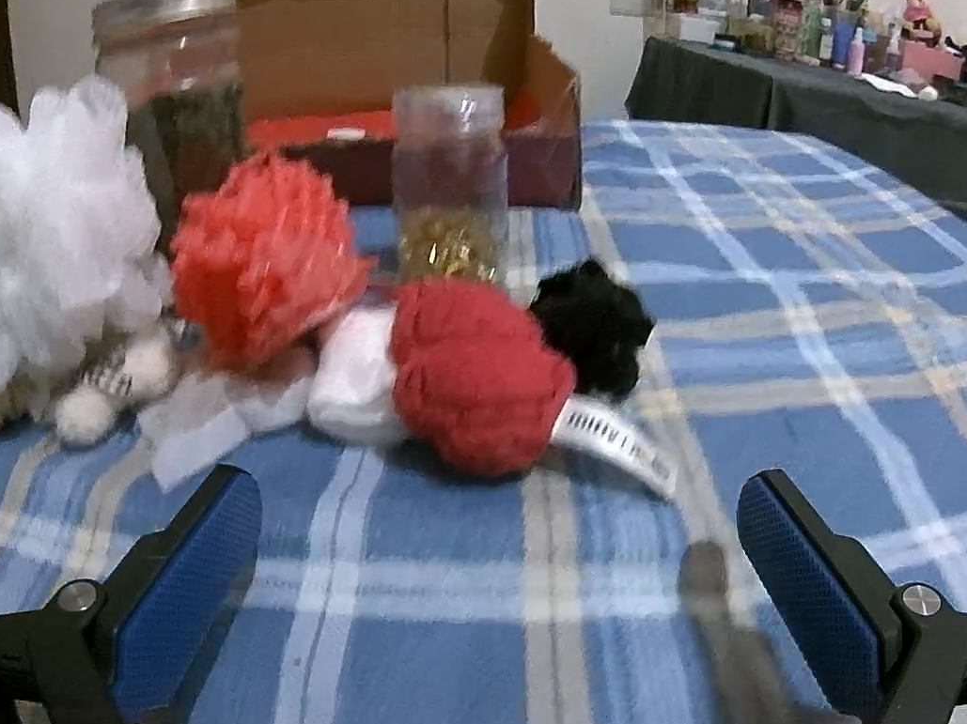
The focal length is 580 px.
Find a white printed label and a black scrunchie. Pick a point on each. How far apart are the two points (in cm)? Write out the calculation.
White printed label: pixel (592, 427), depth ≈ 13.7 cm
Black scrunchie: pixel (597, 321), depth ≈ 16.0 cm
Difference across the image ≈ 2.6 cm
Depth difference = 16.0 − 13.7 = 2.3 cm
Straight-line distance = √(difference across the image² + depth difference²) = √(2.6² + 2.3²) = 3.5 cm
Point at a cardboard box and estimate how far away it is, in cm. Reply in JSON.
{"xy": [331, 45], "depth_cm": 48.2}
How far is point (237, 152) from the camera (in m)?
0.192
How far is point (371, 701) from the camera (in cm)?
8.7
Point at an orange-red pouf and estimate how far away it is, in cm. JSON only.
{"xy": [268, 266], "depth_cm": 13.5}
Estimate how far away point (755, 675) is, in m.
0.089
